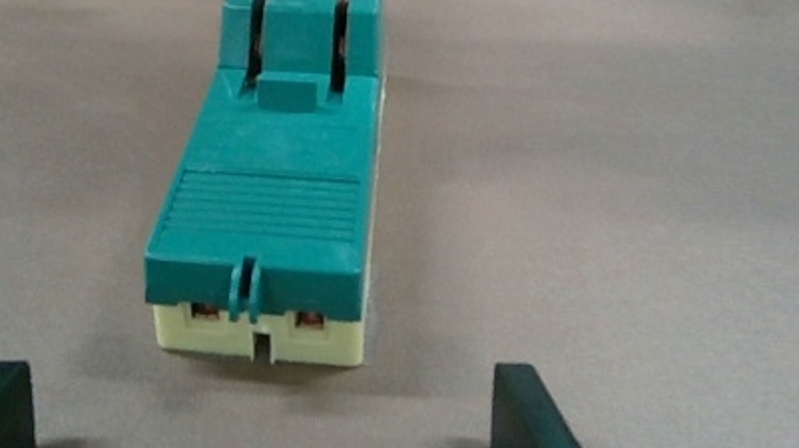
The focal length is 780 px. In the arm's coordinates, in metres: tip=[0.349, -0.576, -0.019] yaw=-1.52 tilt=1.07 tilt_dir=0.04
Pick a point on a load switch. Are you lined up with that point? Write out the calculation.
Load switch: pixel (264, 200)
Going straight down, the gripper lands at: (264, 409)
Offset right in the picture ≈ 0.000 m
Offset up in the picture ≈ 0.023 m
Picture right, in the arm's axes = (cos(yaw), sin(yaw)) = (cos(-1.52), sin(-1.52)) = (0.051, -0.999)
Picture up, in the arm's axes = (-sin(yaw), cos(yaw)) = (0.999, 0.051)
Move = offset right × picture right + offset up × picture up = 0.000 × (0.051, -0.999) + 0.023 × (0.999, 0.051) = (0.023, 0.001) m
Target = tip + move = (0.349, -0.576) + (0.023, 0.001) = (0.372, -0.575) m
Length of the move = √(0.023² + 0.001²) = 0.023 m
Lined up (within 0.02 m)? 0.023 ≥ 0.02, so no
